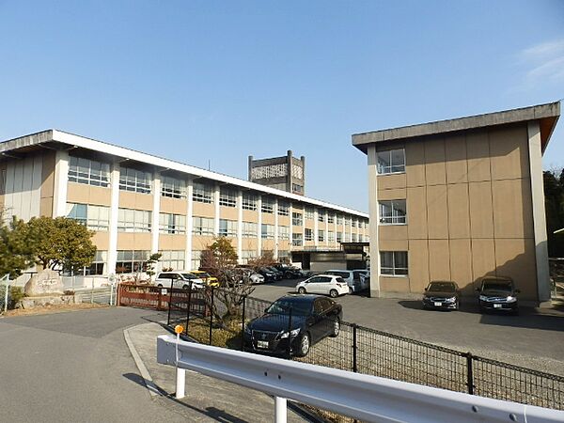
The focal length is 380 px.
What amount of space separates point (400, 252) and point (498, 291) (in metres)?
7.02

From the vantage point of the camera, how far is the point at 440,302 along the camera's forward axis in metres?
19.2

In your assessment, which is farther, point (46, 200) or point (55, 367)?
point (46, 200)

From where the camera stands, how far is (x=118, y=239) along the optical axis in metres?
33.7

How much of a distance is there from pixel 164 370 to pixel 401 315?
1353 centimetres

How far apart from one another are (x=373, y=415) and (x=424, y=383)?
15.1 ft

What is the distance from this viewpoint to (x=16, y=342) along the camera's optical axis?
404 inches

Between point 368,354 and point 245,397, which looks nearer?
point 245,397

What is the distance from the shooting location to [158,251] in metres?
37.7

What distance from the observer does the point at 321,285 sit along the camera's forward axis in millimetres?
26172

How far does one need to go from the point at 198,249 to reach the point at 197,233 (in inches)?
71.2

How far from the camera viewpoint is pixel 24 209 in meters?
31.8

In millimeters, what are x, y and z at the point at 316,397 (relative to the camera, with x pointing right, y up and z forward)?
(371, -2005, 4078)

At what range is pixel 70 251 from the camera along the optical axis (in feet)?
79.7

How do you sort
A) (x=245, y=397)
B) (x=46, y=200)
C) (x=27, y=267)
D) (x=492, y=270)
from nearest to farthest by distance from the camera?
1. (x=245, y=397)
2. (x=27, y=267)
3. (x=492, y=270)
4. (x=46, y=200)

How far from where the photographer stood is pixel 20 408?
17.7 feet

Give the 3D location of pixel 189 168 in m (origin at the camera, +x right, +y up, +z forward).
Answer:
(-9.99, 4.62, 40.75)

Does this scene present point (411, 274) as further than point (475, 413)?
Yes

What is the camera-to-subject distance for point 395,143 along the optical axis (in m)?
25.8

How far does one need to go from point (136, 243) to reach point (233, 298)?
24905 millimetres

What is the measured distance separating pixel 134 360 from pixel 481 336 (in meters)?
11.7

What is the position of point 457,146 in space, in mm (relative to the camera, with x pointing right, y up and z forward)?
(10983, 4093, 23656)

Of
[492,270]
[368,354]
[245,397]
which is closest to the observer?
[245,397]
